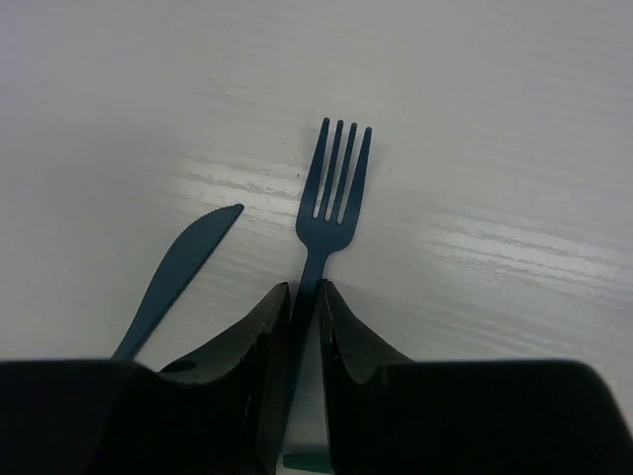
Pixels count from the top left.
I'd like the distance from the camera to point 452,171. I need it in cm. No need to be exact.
15
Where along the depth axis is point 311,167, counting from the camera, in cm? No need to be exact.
15
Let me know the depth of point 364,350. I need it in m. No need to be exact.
0.08
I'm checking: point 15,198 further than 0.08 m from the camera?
Yep
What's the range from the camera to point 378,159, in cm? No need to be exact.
15
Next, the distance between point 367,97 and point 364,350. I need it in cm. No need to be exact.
10
